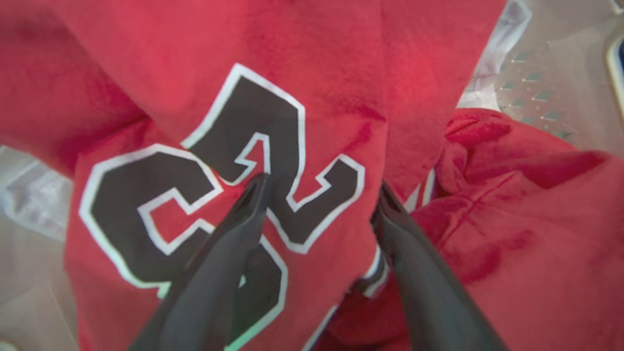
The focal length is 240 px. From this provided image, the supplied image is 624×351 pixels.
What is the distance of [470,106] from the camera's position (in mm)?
162

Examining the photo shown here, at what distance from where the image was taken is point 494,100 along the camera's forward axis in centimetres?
16.0

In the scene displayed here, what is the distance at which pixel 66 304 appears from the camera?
0.103 metres

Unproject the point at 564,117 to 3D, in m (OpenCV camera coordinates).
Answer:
(0.142, -0.027, 0.128)

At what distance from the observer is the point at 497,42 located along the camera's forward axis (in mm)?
125

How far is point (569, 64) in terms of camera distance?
0.114 m

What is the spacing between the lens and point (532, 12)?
109mm

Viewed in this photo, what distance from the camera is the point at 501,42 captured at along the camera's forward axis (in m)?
0.124

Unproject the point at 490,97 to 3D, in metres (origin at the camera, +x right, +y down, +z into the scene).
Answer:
(0.120, -0.047, 0.159)

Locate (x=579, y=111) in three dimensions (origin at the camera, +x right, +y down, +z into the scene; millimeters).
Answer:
(142, -29, 120)

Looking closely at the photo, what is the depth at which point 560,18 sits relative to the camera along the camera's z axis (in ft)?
0.344

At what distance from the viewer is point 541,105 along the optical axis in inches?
5.36
